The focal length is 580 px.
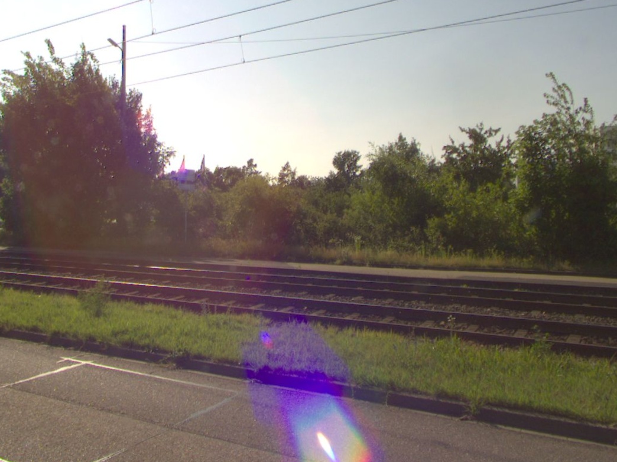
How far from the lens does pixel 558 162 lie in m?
20.5

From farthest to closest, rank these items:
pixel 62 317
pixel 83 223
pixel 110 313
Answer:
pixel 83 223, pixel 110 313, pixel 62 317

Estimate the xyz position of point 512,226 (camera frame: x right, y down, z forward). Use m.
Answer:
(6.95, -0.16, 21.71)

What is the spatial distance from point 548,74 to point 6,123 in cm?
2678

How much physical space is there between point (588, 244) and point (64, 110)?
23.1 m

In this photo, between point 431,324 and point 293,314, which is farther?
point 293,314

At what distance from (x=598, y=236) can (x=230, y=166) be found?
34602 millimetres

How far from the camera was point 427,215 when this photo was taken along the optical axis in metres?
23.9

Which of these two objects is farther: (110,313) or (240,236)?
(240,236)

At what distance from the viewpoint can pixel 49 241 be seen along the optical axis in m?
29.9

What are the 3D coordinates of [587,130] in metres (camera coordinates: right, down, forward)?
(8.51, -3.04, 19.61)

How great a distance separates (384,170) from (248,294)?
1481 centimetres

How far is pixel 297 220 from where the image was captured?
2455cm

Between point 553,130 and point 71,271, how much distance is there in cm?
1560

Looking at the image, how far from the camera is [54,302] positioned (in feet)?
31.6

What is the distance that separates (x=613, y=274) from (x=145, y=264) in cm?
1406

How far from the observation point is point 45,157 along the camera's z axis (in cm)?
3103

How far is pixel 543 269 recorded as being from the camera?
19.1m

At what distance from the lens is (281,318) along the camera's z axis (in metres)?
9.61

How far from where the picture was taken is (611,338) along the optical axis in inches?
352

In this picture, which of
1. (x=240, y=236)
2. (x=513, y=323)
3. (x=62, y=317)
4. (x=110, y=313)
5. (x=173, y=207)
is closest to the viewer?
(x=62, y=317)

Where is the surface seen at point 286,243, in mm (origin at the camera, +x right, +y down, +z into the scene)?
(-972, 524, 24133)

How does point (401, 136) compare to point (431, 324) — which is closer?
point (431, 324)
